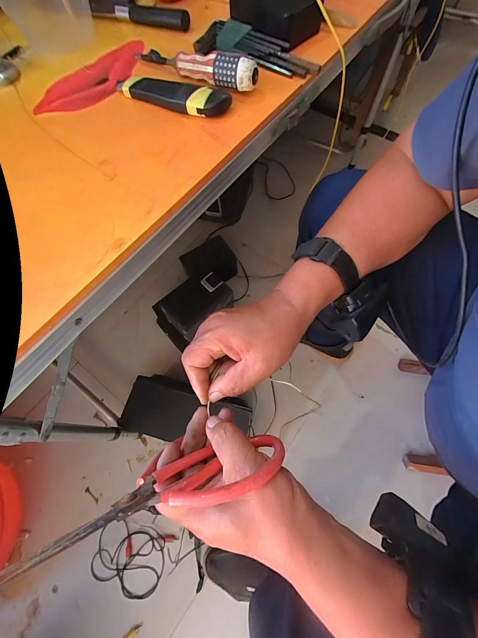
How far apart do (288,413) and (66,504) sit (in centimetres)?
56.7

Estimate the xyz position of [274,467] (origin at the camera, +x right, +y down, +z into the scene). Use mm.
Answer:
(26, 108, 197)

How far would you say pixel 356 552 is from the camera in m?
0.187

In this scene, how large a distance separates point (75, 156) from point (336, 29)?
0.400 m

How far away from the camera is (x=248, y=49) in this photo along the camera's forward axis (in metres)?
0.369

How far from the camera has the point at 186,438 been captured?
0.249 m

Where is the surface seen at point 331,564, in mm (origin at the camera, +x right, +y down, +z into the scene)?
(61, 161, 176)

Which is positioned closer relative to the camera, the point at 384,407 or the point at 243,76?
the point at 243,76

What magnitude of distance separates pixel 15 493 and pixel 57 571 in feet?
0.628

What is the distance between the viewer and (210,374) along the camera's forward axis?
26.2cm

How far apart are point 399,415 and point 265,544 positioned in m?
0.637

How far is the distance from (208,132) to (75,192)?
16.8 cm

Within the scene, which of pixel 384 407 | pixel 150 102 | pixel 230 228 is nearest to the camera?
pixel 150 102

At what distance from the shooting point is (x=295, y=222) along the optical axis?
3.110ft

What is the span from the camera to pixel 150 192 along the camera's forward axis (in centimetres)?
28.5

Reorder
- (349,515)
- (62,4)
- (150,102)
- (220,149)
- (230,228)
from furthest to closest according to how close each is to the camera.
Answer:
(230,228)
(349,515)
(62,4)
(150,102)
(220,149)

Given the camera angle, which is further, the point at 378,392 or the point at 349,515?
the point at 378,392

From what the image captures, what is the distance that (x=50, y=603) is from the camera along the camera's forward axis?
1.849 ft

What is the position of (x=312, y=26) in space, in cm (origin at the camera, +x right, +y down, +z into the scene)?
(10.3, -41.0, 37.8)

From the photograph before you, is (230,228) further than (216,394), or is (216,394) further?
(230,228)

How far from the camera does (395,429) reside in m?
0.676

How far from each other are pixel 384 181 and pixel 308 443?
0.611 meters

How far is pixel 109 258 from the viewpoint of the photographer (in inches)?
9.98
